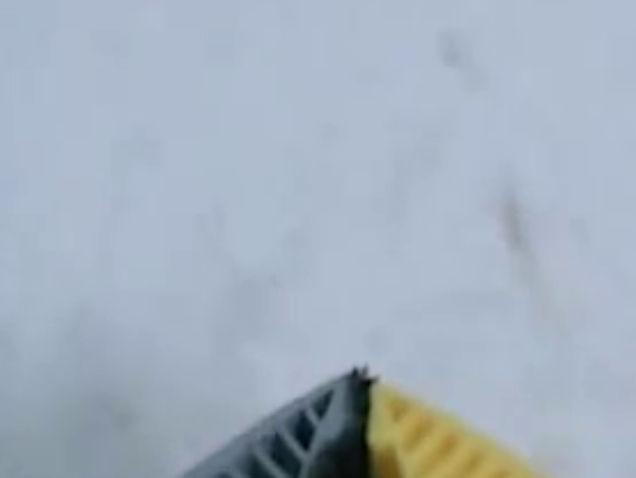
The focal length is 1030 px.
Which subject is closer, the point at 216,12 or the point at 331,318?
the point at 331,318

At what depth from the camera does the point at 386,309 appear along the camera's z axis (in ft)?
0.664

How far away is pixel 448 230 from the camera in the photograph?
0.674 ft

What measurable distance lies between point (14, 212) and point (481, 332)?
0.101 metres

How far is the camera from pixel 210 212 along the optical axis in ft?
0.712

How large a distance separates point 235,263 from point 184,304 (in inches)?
0.50

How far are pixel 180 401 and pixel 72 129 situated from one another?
0.217ft

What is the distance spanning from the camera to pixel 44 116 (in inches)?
9.16

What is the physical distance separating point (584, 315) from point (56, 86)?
0.125 metres

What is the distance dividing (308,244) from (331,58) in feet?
0.141

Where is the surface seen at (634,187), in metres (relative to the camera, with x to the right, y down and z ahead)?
(0.063, -0.010, 0.201)

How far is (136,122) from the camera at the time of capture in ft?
0.747

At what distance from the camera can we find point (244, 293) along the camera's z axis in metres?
0.209

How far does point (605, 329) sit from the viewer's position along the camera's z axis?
19.3 cm

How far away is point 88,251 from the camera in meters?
0.219

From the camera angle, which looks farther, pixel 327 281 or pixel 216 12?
pixel 216 12

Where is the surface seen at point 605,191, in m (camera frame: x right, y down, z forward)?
(0.057, -0.009, 0.202)

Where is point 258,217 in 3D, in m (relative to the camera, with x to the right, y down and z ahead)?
(-0.012, -0.004, 0.215)

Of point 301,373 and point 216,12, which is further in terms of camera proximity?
point 216,12

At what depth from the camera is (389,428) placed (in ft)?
0.382

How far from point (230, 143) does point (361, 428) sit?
11.1 centimetres
